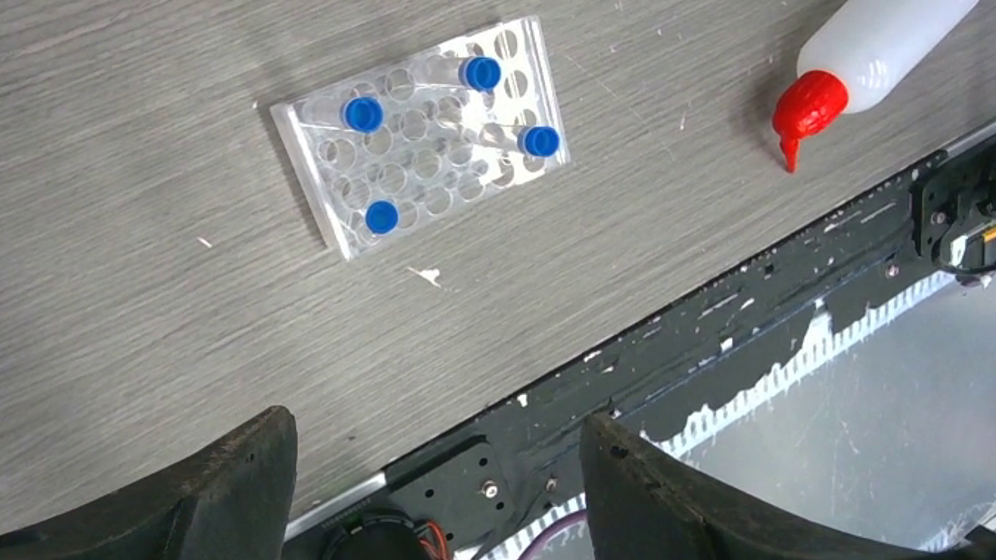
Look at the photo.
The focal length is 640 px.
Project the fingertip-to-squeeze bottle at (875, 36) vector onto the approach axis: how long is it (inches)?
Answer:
11.9
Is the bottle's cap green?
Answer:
No, the bottle's cap is red.
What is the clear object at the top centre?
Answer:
A clear plastic tube rack
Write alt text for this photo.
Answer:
A clear rack holding blue-capped tubes sits on a grey wood-grain surface near a white bottle with a red tip.
